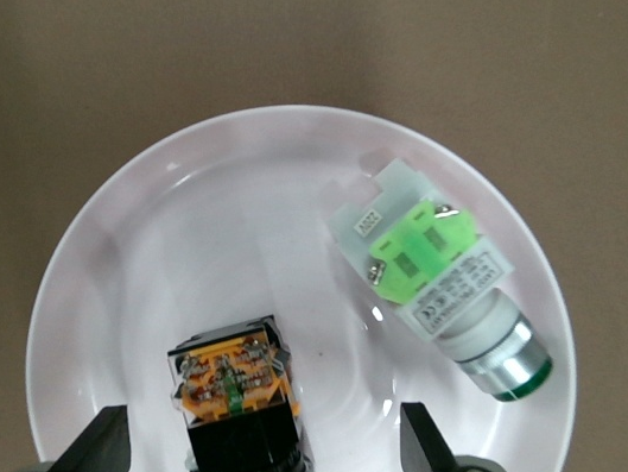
more remote of the orange switch at (235, 401) and the spot at pixel (23, 6)	the spot at pixel (23, 6)
the spot at pixel (381, 365) depth from viewpoint	16.9cm
the green switch at (441, 282) z-depth	14.0cm
the pink plate at (127, 220) camera distance	16.0cm
the spot at pixel (195, 190) camera depth	16.3cm
closer to camera (the spot at pixel (121, 291) vs the spot at pixel (243, 457))	the spot at pixel (243, 457)
the spot at pixel (70, 243) depth (from camera)	15.3cm
the spot at pixel (291, 404) depth	14.9cm
